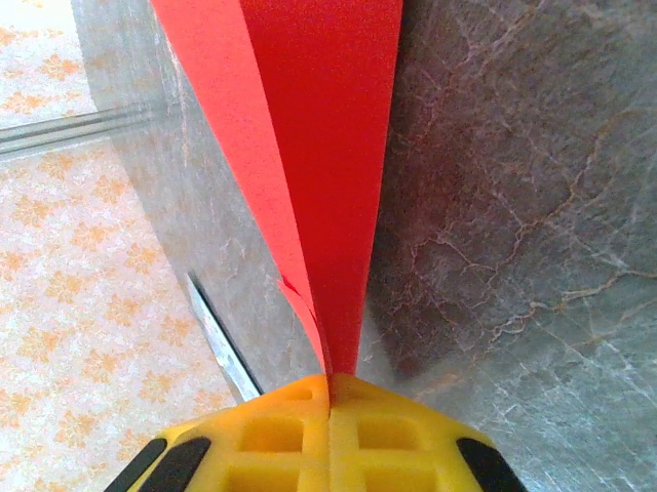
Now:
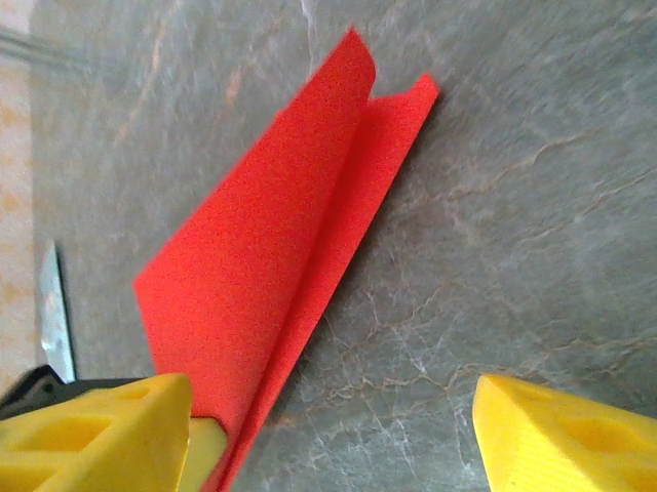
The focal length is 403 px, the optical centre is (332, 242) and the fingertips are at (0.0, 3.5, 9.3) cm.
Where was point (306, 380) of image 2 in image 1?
[457, 326]
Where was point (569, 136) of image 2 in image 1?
out of view
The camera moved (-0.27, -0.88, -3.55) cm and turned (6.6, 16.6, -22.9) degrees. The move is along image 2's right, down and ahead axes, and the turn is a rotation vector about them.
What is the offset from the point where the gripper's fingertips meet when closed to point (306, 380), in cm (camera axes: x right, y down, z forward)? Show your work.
Same point in image 1: (457, 326)
Lens distortion: small
Without the rotation = (457, 326) rotated by (-6.6, -16.6, 22.9) degrees = (290, 391)
Shift in x = 290 - 306 = -16 px
Pixels from centre = 290 - 332 = -42 px
Depth = (focal length · move right - pixels from centre · move ahead) / shift = (403 · (-0.27) - (-42) · (-3.55)) / (-16) = (-108.81 - 149.1) / (-16) = -257.91 / (-16) = 16.1 cm
Right of the camera = (x - centre x) · depth / focal length = (306 - 332) · 16.1 / 403 = -1.0 cm
Down from the camera = (y - centre y) · depth / focal length = (380 - 242) · 16.1 / 403 = 5.5 cm
Offset = (right, down, depth) - fingertips = (-1.0, 5.5, 16.1) - (0.0, 3.5, 9.3) = (-1.0, 2.0, 6.8) cm
Between the fingers? no
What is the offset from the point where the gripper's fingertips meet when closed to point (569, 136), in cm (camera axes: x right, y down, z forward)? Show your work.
Same point in image 1: out of view, so can't triangulate
Depth by eye ≈ 10.3 cm
Right of the camera = (x - centre x) · depth / focal length = (569 - 332) · 10.3 / 403 = 6.1 cm
Down from the camera = (y - centre y) · depth / focal length = (136 - 242) · 10.3 / 403 = -2.7 cm
Offset = (right, down, depth) - fingertips = (6.1, -2.7, 10.3) - (0.0, 3.5, 9.3) = (6.1, -6.2, 1.0) cm
Between the fingers? no
